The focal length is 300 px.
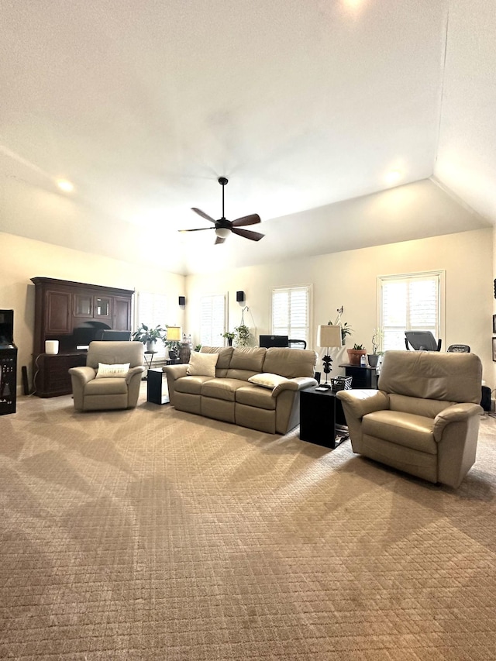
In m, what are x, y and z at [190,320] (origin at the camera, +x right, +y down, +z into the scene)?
(-1.82, -0.32, 9.33)

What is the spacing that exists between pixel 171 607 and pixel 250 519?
785mm

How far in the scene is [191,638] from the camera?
1.32 meters

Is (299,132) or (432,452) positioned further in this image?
(299,132)

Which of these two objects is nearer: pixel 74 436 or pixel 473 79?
pixel 473 79

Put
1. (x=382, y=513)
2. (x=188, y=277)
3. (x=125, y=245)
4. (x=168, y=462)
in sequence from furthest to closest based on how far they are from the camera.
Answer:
1. (x=188, y=277)
2. (x=125, y=245)
3. (x=168, y=462)
4. (x=382, y=513)

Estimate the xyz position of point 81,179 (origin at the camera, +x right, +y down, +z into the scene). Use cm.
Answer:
(-268, -243, 476)

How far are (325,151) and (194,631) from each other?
4.73 metres

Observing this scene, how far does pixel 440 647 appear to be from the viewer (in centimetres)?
128

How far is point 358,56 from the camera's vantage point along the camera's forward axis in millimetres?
2531

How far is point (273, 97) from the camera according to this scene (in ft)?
9.78

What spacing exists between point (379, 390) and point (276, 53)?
347 centimetres

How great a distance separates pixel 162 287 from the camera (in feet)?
28.5

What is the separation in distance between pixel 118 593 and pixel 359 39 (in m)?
4.10

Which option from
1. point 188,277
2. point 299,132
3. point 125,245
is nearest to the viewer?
point 299,132

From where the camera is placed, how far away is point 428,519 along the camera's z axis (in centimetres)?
216

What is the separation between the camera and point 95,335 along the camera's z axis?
21.8 ft

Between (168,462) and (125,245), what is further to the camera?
(125,245)

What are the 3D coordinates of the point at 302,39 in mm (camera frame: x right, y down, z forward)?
(440, -2345, 2379)

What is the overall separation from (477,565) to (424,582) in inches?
16.1

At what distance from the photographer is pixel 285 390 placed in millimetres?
3787

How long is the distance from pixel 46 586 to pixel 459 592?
2.17 meters

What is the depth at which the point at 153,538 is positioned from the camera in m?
1.94
